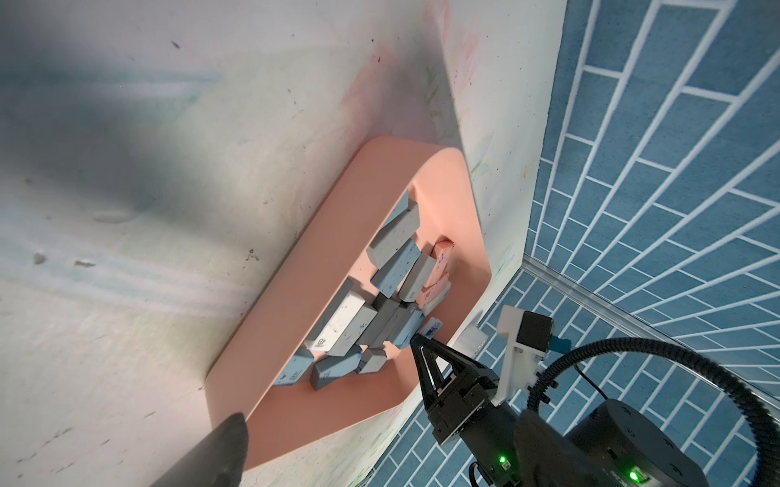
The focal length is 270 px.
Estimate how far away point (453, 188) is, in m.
0.168
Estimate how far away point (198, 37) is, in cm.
7.8
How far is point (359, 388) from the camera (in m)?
0.282
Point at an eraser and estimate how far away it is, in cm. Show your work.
Pixel: (388, 278)
Edges: (378, 290), (415, 244)
Span in pixels = √((415 − 378)² + (290 − 244)²) = 59 px
Real span ≈ 4.4 cm
Distance = focal length × real span / span in pixels = 270 × 4.4 / 59 = 20.1 cm
